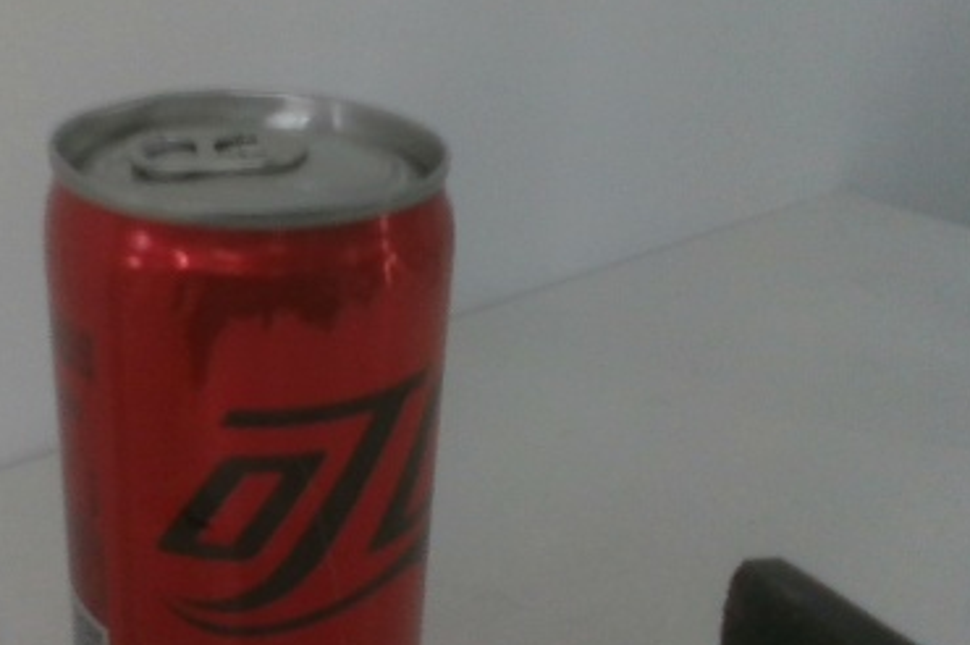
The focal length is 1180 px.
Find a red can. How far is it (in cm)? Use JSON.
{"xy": [252, 224], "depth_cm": 13.5}
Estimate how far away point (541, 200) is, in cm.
46.6
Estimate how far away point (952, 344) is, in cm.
44.5
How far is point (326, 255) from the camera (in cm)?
13.9
